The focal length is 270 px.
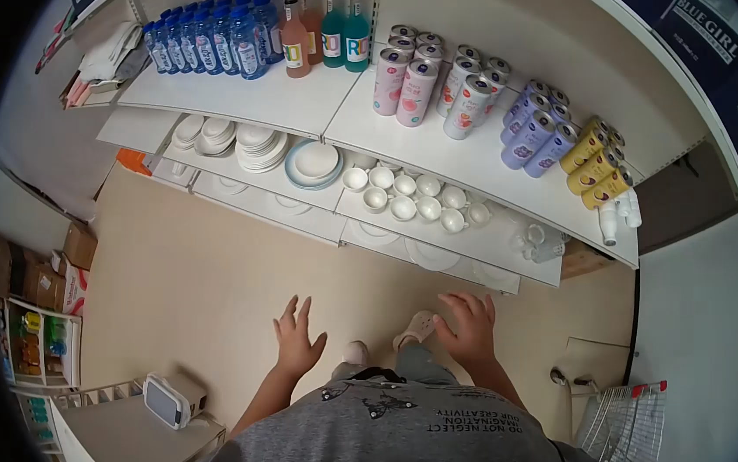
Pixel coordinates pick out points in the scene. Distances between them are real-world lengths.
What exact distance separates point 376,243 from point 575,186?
854 mm

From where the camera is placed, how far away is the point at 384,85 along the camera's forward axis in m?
0.46

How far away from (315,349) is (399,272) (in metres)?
0.84

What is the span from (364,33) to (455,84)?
0.24 m

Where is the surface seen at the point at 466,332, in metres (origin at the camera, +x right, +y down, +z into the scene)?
(0.139, 0.147, 0.353)

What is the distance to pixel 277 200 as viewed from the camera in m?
1.14

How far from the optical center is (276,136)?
2.831 feet

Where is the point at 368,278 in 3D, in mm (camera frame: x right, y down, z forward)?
(-3, 222, 1252)

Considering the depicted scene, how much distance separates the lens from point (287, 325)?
1.487 ft

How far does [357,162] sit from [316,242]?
0.48m

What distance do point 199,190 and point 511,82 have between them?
1.44m

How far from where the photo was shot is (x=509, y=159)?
1.670ft

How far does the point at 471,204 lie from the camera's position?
866 millimetres

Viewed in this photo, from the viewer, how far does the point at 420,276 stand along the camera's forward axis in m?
1.23

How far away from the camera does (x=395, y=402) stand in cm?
21.1

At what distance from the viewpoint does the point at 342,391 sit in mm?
225

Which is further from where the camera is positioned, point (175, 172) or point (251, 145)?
point (175, 172)

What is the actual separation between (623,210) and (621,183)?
0.20 m

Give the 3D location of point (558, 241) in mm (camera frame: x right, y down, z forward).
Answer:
(645, 33, 759)

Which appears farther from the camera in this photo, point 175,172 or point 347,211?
point 175,172
